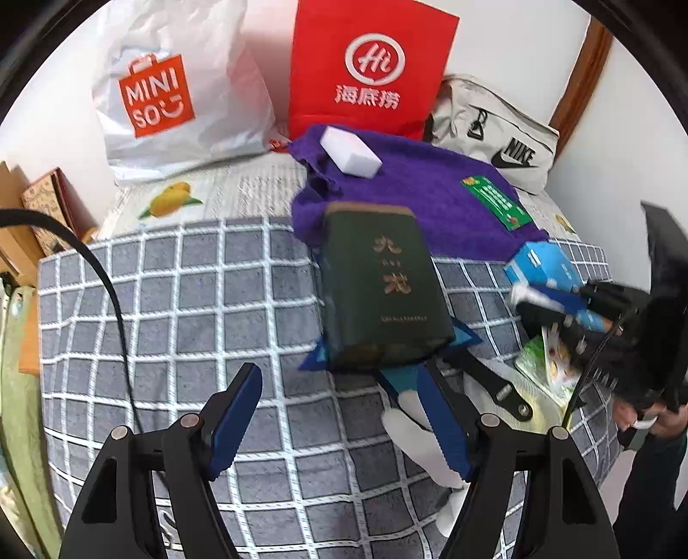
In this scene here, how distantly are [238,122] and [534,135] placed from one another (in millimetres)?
549

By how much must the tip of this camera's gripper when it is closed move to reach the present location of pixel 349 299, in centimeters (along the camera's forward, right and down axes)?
(3.1, 0.6, -3.4)

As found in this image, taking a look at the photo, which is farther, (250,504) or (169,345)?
(169,345)

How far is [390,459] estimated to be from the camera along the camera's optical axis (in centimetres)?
16.5

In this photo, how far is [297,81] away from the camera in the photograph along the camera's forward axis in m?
0.274

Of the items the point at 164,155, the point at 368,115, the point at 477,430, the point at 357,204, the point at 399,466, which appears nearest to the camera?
the point at 477,430

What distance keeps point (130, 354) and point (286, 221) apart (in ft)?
0.633

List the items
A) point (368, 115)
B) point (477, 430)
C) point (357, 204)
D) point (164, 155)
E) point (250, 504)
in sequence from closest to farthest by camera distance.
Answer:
point (477, 430) < point (250, 504) < point (357, 204) < point (164, 155) < point (368, 115)

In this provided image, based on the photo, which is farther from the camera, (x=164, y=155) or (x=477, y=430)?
(x=164, y=155)

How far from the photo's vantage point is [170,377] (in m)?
0.170

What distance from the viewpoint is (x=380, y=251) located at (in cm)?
18.2

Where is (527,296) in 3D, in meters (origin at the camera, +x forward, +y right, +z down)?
(0.178, 0.155, -0.002)

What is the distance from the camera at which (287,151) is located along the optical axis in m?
0.342

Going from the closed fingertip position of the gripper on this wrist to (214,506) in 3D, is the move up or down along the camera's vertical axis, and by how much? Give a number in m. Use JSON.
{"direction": "down", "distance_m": 0.017}

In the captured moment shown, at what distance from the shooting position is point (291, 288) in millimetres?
222

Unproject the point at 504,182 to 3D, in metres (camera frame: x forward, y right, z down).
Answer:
(0.356, 0.280, -0.198)

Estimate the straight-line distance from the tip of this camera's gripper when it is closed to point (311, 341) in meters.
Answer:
0.078

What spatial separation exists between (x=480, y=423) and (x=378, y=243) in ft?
0.468

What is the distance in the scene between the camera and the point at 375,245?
185mm

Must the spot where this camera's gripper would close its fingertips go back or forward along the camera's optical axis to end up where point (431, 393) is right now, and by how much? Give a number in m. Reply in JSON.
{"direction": "back", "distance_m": 0.036}

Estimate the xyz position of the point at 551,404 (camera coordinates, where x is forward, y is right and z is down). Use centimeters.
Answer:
(16.2, 18.4, 9.2)

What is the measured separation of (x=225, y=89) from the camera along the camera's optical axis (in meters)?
0.201

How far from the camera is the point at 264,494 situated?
0.139 meters

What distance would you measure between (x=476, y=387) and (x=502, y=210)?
0.284m

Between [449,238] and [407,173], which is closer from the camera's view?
[449,238]

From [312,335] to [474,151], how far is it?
426mm

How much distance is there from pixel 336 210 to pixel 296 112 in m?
0.249
